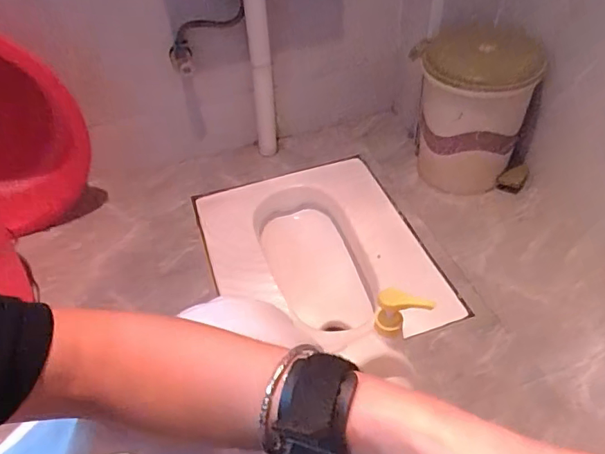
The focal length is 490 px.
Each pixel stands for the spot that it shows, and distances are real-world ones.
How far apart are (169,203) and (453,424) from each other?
1022mm

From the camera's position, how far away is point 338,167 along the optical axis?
124.0cm

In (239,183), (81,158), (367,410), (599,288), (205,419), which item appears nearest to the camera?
(367,410)

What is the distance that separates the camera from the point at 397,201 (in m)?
1.147

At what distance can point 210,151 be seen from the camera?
51.72 inches

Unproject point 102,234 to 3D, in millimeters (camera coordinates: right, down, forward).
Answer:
(-469, 19, 1136)

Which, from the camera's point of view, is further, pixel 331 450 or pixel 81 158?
pixel 81 158

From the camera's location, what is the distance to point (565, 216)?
1028 mm

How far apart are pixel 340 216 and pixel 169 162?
50.6 centimetres

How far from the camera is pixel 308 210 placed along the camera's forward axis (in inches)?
48.44

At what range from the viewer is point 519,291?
3.111ft

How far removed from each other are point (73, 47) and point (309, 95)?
22.41 inches

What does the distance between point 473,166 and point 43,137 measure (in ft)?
3.165

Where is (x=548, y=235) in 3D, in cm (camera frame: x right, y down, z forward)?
(52.3, 1.8, 103.2)

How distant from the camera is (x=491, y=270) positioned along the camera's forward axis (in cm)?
98.8

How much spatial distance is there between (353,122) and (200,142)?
1.381 feet

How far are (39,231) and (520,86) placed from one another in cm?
110.3

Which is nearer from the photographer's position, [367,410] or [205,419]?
[367,410]

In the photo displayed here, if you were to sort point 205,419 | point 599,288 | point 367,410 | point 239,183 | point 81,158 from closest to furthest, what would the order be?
point 367,410
point 205,419
point 599,288
point 81,158
point 239,183

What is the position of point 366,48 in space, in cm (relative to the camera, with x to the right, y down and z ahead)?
(16.3, -45.5, 123.4)

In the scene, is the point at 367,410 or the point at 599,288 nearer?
the point at 367,410

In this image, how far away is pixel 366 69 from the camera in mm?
1262

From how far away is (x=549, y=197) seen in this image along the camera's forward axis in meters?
1.064
